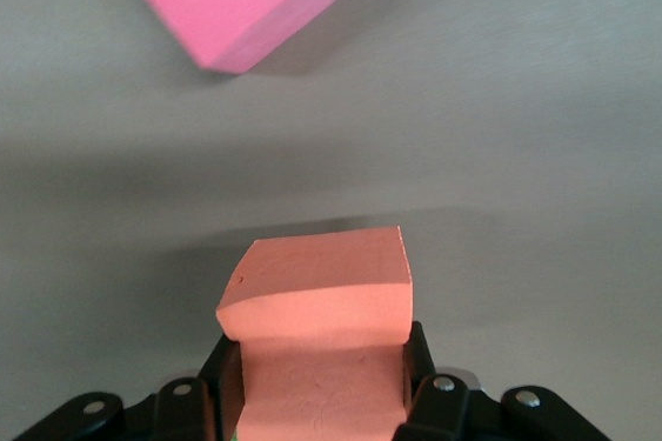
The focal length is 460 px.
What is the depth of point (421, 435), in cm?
8.8
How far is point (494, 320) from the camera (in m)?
0.251
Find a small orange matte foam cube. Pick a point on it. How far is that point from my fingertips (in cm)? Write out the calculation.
Where the fingertips would meet: at (324, 342), depth ~ 16.4 cm
Small orange matte foam cube: at (316, 307), depth ~ 13.5 cm
Ahead = object depth - fingertip depth = 13.5 - 16.4 = -2.9 cm
Right of the fingertips ~ 0.0 cm
Down from the fingertips ~ -2.1 cm
Straight-line distance = sqrt(ahead**2 + right**2 + down**2) = sqrt((-2.9)**2 + 0.0**2 + (-2.1)**2) = 3.6 cm
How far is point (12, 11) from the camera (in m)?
0.228
